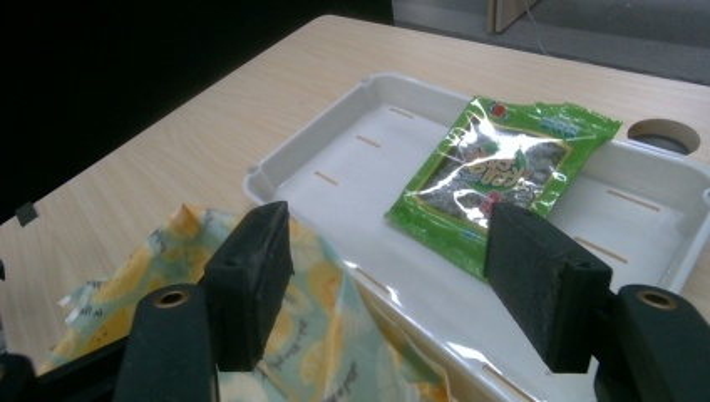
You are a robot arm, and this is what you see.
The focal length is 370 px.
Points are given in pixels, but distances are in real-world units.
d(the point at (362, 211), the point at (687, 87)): 0.324 m
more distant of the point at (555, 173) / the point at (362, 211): the point at (362, 211)
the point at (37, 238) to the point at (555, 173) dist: 0.549 m
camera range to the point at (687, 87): 0.337 m
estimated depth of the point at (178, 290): 0.067 m
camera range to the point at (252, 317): 0.069 m
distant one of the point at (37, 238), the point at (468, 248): the point at (37, 238)
